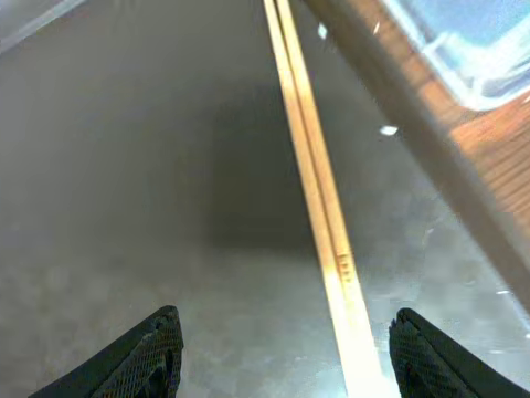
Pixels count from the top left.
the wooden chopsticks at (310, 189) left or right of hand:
right
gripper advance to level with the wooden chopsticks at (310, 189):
4in
